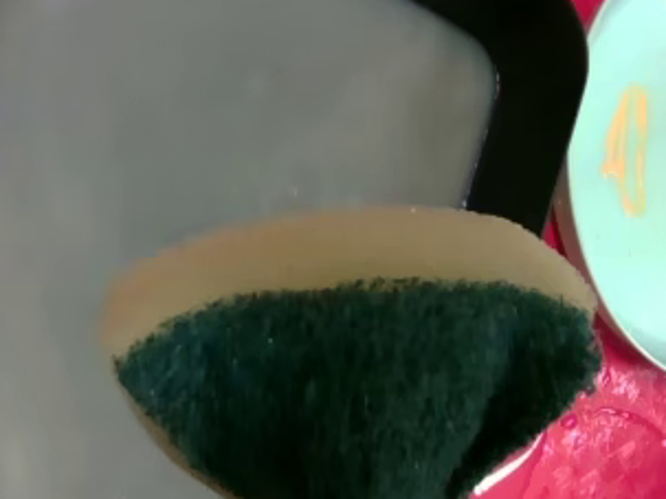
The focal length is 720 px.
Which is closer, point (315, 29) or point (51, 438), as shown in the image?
point (51, 438)

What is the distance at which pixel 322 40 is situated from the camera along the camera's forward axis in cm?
23.5

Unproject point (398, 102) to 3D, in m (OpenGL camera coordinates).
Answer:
(0.023, 0.050, -0.246)

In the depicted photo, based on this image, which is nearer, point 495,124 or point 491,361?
point 491,361

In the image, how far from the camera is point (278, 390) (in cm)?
7.0

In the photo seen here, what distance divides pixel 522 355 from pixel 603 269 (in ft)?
0.752

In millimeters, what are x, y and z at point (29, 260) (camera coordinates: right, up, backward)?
(-83, -3, -199)

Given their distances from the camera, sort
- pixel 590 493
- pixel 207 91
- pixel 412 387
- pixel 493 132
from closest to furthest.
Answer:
pixel 412 387
pixel 207 91
pixel 493 132
pixel 590 493

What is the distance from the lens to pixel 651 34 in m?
0.297

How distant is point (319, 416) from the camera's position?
2.73 inches

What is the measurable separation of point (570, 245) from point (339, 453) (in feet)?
0.738

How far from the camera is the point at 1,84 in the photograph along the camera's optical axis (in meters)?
0.196

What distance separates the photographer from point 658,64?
0.299 metres

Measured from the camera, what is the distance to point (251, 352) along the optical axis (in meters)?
0.070

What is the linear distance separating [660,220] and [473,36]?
0.387 ft

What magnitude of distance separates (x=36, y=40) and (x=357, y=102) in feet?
0.318

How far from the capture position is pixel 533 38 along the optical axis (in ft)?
0.793

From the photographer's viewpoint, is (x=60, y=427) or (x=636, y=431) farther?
(x=636, y=431)

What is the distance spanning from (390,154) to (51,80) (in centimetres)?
10.6

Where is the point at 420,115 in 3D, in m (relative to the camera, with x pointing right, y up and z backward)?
(0.031, 0.046, -0.250)

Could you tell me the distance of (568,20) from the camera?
228 mm

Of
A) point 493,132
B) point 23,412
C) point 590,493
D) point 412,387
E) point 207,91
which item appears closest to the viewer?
point 412,387

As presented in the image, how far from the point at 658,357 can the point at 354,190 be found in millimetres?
151
